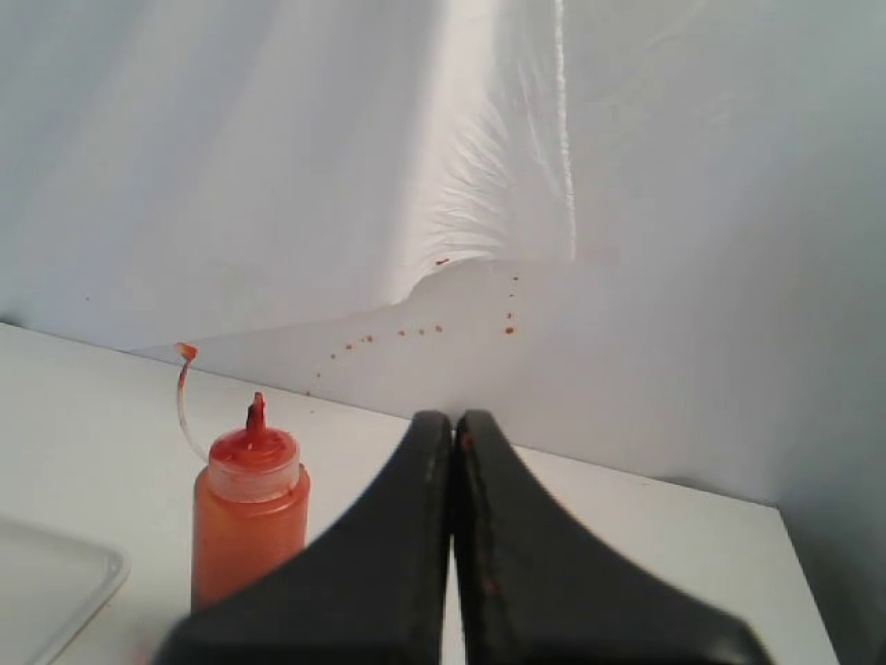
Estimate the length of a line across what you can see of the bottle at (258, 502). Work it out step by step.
Real span ~ 6.8 cm
Endpoints: (194, 500), (306, 504)
Apparent span = sqrt((306 - 194)**2 + (504 - 500)**2) = 112 px
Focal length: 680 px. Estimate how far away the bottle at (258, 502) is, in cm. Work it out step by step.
Distance from the camera = focal length * real span / apparent span = 680 * 6.8 / 112 = 41.3 cm
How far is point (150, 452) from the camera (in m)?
0.708
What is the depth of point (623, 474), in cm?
81.6
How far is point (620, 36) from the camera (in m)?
0.663
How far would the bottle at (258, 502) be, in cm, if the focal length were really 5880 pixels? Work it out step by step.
Distance from the camera = focal length * real span / apparent span = 5880 * 6.8 / 112 = 357.0 cm
